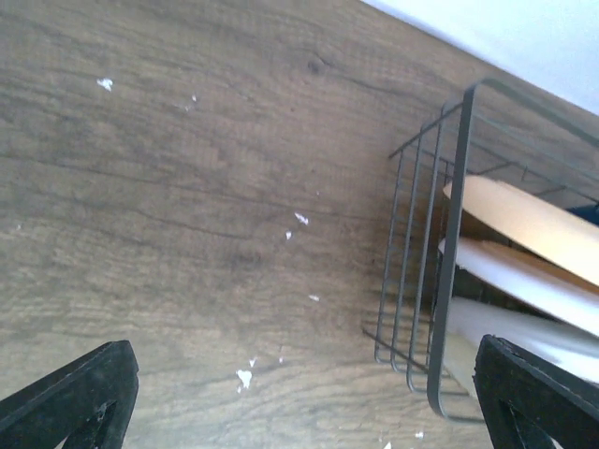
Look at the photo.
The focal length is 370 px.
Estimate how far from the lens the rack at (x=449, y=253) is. Estimated at 24.8 centimeters.
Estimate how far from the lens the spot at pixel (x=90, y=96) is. Estimated at 26.3 centimeters.
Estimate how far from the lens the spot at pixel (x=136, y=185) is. Estimated at 27.1 centimeters.
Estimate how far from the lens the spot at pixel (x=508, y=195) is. Estimated at 28.3 centimeters.
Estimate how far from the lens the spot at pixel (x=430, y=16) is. Estimated at 38.7 centimeters.
